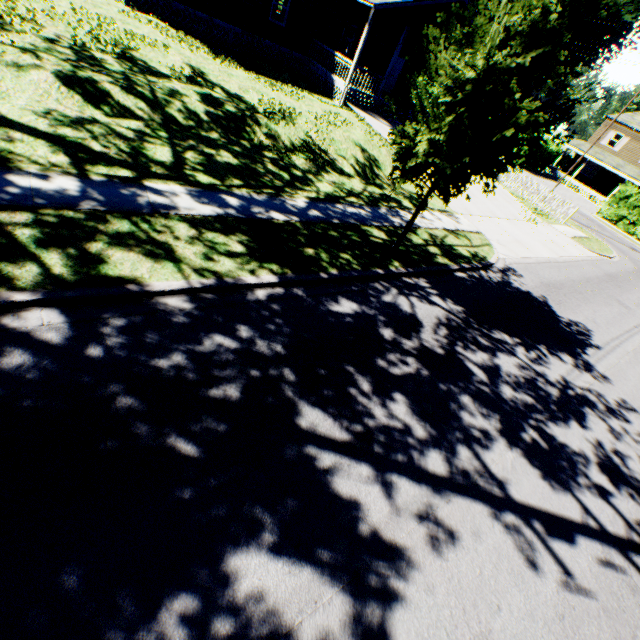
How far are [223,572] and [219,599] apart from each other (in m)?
0.19

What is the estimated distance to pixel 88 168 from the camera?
6.52 m

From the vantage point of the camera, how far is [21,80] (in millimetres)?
7422

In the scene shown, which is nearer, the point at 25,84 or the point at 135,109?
the point at 25,84

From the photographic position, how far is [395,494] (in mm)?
4109

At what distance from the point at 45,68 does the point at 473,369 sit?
487 inches

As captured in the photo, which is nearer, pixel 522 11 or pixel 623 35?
pixel 522 11

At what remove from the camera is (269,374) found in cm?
468

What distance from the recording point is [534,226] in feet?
59.8

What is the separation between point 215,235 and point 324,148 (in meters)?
8.05

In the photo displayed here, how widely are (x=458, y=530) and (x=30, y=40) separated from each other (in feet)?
47.3

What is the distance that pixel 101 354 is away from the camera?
13.1 ft

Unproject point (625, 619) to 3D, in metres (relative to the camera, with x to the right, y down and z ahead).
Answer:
(3.88, 3.81, 4.07)

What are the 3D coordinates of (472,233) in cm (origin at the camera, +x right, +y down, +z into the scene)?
(606, -344, 1271)

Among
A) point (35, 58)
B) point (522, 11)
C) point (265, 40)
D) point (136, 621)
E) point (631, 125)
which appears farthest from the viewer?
point (631, 125)

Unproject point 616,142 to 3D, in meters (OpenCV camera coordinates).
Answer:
(38.16, -22.85, 41.19)

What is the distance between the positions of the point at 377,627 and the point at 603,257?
2419 cm

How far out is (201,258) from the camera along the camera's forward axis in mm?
5730

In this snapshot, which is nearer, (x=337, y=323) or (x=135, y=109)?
(x=337, y=323)

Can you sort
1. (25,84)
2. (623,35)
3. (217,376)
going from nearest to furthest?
(217,376)
(25,84)
(623,35)

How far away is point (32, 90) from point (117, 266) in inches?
250

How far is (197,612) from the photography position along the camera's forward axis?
2.72m

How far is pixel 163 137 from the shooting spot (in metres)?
8.51
